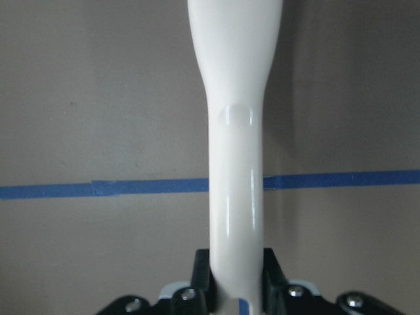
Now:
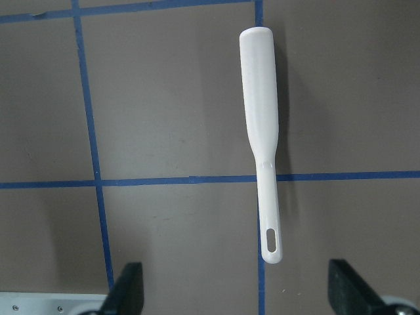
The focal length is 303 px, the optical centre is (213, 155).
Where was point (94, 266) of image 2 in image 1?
out of view
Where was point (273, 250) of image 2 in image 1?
out of view
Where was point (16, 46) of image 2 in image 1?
out of view
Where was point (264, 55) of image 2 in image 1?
out of view
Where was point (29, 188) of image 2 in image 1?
out of view
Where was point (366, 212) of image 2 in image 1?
out of view
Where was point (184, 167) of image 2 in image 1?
[81, 161]
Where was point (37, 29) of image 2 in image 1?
out of view
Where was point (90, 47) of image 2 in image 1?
out of view
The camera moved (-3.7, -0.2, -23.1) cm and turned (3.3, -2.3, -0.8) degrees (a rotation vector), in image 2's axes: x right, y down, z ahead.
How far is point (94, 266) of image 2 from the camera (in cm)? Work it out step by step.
Match in image 1: out of view, so can't triangulate
Depth ≈ 47.9 cm
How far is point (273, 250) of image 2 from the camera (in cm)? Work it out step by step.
Match in image 1: out of view, so can't triangulate
Depth ≈ 36.6 cm
